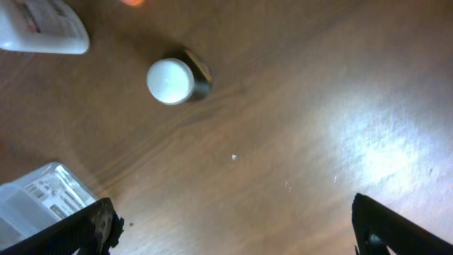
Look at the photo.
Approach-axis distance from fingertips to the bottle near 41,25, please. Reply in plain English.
Estimated 0.14 m.
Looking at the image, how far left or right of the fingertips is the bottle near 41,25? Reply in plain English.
For the bottle near 41,25: 0.16 m to the left.
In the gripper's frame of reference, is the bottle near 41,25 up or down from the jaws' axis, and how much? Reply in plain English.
Looks like 0.07 m up.
